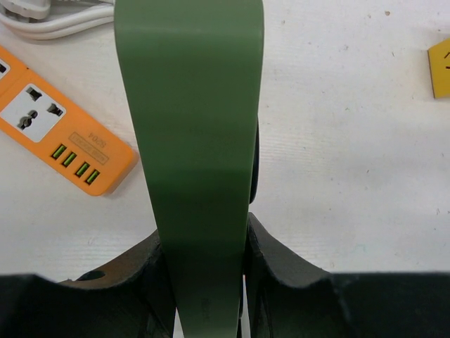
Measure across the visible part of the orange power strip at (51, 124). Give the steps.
Actual size ≈ 4.8 cm
Endpoints: (31, 151), (70, 101)
Size in pixels = √((70 − 31)² + (151 − 101)²) = 63 px
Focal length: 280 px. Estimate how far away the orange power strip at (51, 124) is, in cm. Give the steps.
Depth = focal length × actual size / size in pixels = 280 × 4.8 / 63 = 21.3 cm
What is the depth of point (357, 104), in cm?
29.5
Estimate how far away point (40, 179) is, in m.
0.231
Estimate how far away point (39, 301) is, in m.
0.037
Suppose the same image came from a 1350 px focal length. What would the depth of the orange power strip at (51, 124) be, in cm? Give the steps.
Depth = focal length × actual size / size in pixels = 1350 × 4.8 / 63 = 102.9 cm
